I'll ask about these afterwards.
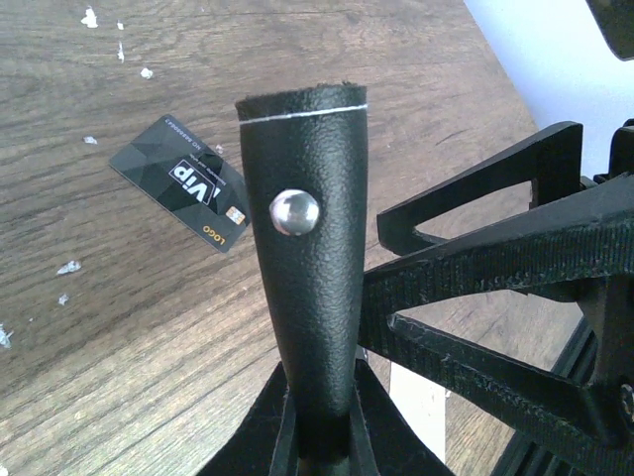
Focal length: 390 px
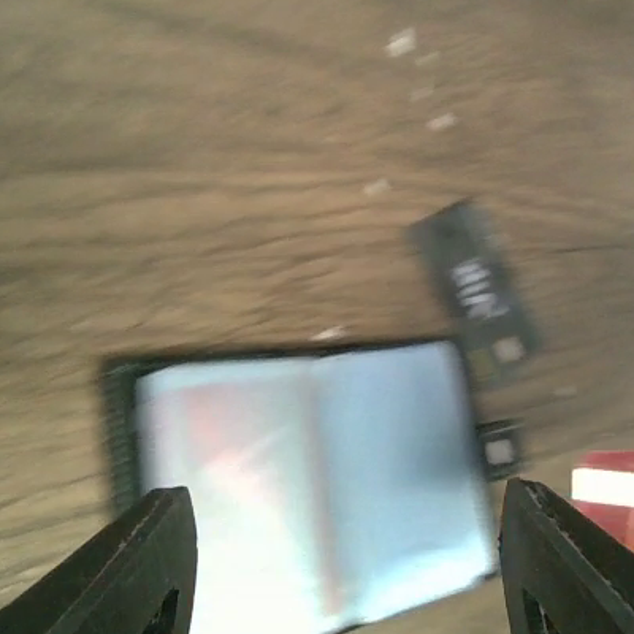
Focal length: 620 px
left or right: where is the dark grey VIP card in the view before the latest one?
Left.

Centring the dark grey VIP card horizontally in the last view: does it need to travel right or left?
Left.

